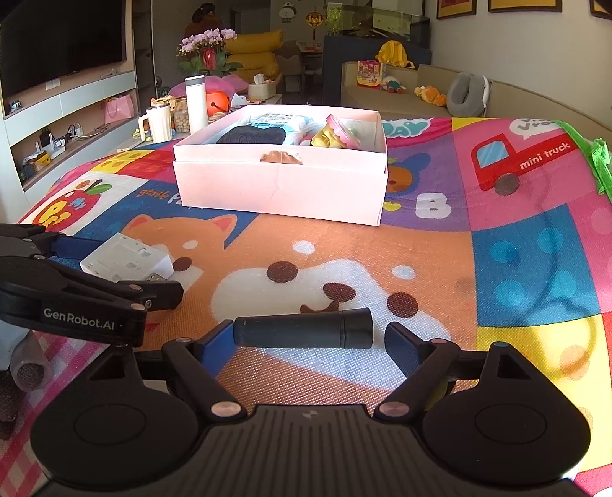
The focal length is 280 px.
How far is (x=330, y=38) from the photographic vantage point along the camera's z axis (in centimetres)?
195.6

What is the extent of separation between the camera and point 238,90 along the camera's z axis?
4.266ft

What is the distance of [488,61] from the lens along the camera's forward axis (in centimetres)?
122.0

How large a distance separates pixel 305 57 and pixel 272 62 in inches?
68.79

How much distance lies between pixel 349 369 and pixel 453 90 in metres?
1.642

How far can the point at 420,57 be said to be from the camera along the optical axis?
198.8 centimetres

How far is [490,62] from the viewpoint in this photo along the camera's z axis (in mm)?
1209

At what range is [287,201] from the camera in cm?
25.0

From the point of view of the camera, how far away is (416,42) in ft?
6.617

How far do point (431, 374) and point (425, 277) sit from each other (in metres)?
0.142

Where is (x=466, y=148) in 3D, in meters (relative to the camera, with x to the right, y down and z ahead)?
(0.188, -0.132, 0.289)

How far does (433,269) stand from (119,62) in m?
3.228

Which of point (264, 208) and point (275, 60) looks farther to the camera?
point (275, 60)

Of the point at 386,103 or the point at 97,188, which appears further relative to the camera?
the point at 386,103

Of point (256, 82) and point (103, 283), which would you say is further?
point (256, 82)

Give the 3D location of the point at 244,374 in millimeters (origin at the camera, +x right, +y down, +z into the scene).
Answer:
(-35, 63, 142)

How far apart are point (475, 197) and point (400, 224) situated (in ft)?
0.290

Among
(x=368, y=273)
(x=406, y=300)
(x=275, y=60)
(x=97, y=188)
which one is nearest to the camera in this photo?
(x=406, y=300)

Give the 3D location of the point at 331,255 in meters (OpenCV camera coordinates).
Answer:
(0.016, -0.001, 0.220)

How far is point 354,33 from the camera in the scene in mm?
2031

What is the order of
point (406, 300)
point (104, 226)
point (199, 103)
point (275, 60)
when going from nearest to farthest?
point (406, 300) < point (104, 226) < point (199, 103) < point (275, 60)

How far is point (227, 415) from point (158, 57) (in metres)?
3.864

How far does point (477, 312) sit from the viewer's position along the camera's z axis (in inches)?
6.65
